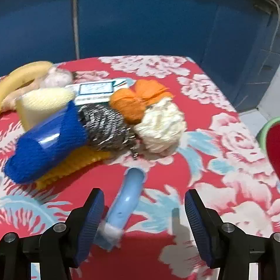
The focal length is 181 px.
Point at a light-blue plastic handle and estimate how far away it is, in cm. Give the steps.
Position in the image: (128, 200)
Opposite edges: (111, 204), (132, 213)
Size in the image = √((132 − 111)² + (213 − 204)²) = 23 px
Actual size ≈ 1.9 cm
Depth = focal length × actual size ÷ size in the image = 181 × 1.9 ÷ 23 = 15.0 cm
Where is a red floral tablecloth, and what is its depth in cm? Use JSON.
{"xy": [209, 133], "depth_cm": 22.8}
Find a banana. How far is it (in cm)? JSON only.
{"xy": [16, 83], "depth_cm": 23.2}
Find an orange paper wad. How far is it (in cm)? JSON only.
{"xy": [136, 100], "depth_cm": 19.4}
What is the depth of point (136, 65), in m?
0.326
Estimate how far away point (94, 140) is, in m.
0.148
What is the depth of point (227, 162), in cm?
20.1
